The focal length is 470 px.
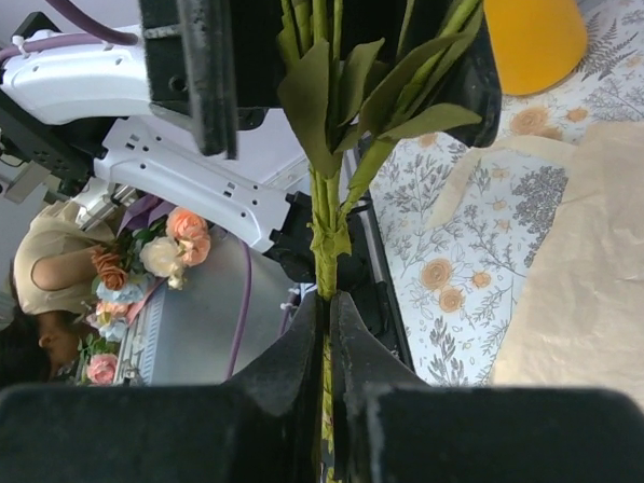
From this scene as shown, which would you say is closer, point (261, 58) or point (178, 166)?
point (261, 58)

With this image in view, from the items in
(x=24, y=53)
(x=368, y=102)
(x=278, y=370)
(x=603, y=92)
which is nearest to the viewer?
(x=278, y=370)

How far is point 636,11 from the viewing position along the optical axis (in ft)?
1.77

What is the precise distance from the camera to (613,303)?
400 mm

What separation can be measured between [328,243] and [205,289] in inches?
29.22

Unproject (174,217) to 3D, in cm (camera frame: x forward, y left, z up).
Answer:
(83.2, 26.2, 4.3)

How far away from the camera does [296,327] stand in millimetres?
109

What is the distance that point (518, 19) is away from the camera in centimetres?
49.0

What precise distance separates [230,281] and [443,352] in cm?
42.5

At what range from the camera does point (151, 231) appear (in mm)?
918

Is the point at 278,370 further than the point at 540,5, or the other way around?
the point at 540,5

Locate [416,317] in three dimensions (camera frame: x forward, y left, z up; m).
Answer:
(0.524, -0.107, -0.086)

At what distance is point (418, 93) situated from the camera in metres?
0.11

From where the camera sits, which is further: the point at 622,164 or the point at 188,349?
the point at 188,349

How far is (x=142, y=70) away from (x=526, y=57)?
0.42 meters

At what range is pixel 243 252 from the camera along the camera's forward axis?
0.81 meters

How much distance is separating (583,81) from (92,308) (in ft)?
3.13

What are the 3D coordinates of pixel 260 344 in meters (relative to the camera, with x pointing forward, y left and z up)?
(0.668, 0.088, -0.147)

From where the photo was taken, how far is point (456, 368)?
464 millimetres

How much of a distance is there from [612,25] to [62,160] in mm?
631

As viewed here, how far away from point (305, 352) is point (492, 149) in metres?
0.54

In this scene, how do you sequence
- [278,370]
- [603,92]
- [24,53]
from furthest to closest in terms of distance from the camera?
[603,92] > [24,53] > [278,370]

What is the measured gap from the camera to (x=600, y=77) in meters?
0.53
